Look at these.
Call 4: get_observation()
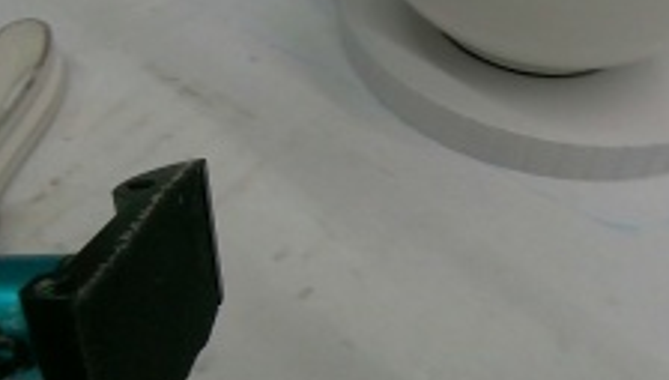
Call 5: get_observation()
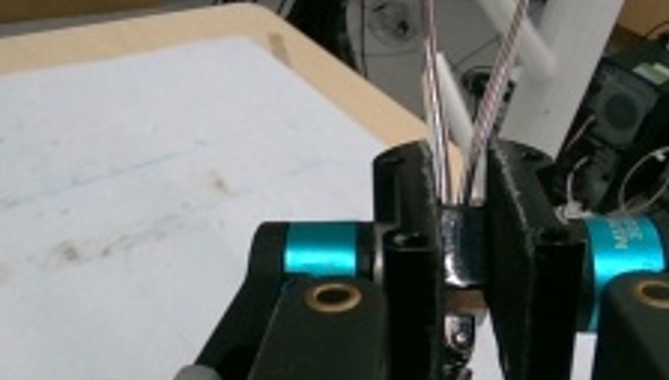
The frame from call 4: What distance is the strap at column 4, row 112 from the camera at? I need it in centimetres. 20.6 cm.
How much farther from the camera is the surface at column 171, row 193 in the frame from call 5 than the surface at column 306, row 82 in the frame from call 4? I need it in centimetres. 17.4 cm.
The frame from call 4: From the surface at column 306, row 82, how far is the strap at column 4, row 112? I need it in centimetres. 9.5 cm.
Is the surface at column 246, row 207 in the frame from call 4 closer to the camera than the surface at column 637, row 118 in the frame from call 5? Yes.
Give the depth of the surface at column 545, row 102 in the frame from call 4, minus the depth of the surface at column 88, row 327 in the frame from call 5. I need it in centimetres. -11.2 cm.
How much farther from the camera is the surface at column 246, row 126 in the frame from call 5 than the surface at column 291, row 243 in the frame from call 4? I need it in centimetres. 29.4 cm.
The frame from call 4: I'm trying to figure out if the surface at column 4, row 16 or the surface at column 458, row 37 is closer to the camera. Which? The surface at column 458, row 37.
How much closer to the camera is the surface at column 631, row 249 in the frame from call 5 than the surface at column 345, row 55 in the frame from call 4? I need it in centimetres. 16.6 cm.
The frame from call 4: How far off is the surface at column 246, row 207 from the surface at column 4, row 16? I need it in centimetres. 13.9 cm.
